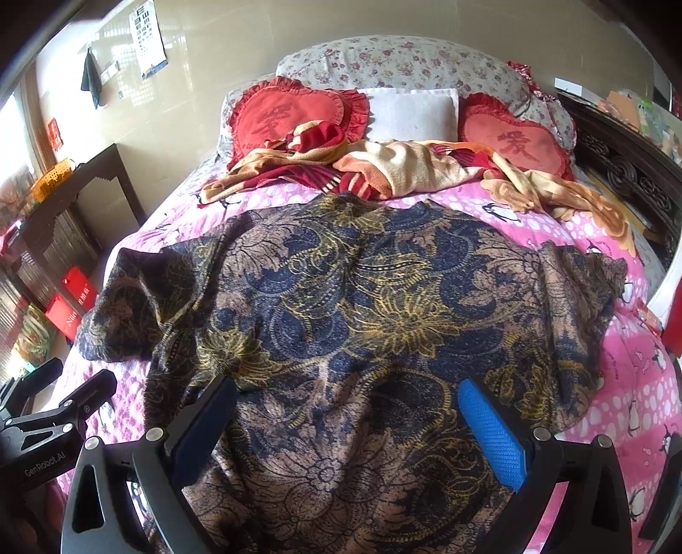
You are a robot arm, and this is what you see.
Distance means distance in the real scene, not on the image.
Operator: The spot at pixel 355,371 is how far from the spot at pixel 124,229? A rough figure will do.
Robot: ~83 inches
Operator: I need to know: is the spot at pixel 290,378 nearer the camera than the spot at pixel 124,229 is?
Robot: Yes
Operator: ok so the spot at pixel 175,258 and the spot at pixel 333,370, which one is further away from the camera in this shot
Robot: The spot at pixel 175,258
Operator: Depth check: is the spot at pixel 318,444 in front of the spot at pixel 335,504 from the camera's point of view?
Robot: No
Operator: Depth to the spot at pixel 355,371, please. A rough figure will do.
Robot: ~8 inches
